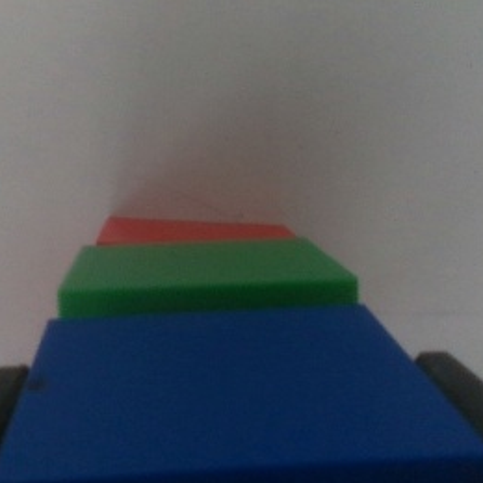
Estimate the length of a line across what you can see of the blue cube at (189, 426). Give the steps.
Real span ≈ 5.3 cm
Edges: (10, 426), (469, 426)
Span in pixels = 469 - 10 = 459 px
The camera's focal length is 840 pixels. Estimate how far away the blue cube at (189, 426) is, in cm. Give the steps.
Distance from the camera = focal length × real span / span in pixels = 840 × 5.3 / 459 = 9.7 cm
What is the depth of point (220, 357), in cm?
12.7
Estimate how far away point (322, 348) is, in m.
0.133
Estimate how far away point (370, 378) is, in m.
0.117
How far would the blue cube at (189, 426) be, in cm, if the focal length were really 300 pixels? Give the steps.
Distance from the camera = focal length × real span / span in pixels = 300 × 5.3 / 459 = 3.5 cm
